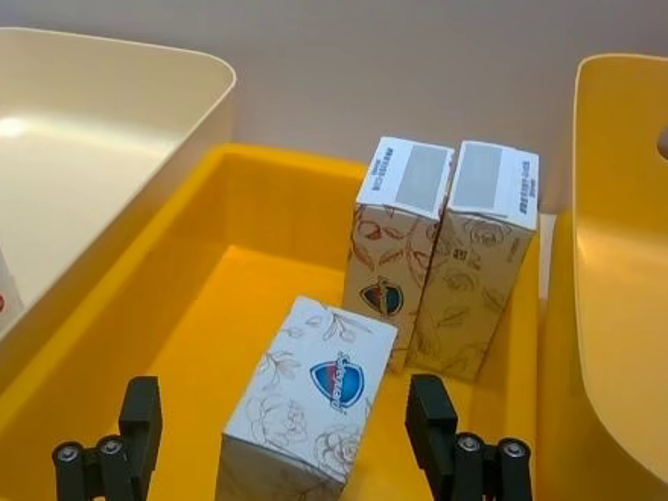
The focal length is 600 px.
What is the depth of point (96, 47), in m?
0.462
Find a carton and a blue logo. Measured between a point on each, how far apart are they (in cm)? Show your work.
Carton: pixel (487, 229), depth ≈ 24.0 cm
Blue logo: pixel (340, 378), depth ≈ 17.7 cm
Gap in the image plane ≈ 8.5 cm
Depth gap = 24.0 − 17.7 = 6.3 cm
Total distance = √(gap in the image plane² + depth gap²) = √(8.5² + 6.3²) = 10.6 cm
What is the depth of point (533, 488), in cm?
19.1
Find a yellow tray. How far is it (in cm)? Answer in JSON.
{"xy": [190, 305], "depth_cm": 34.2}
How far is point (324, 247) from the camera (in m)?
0.358
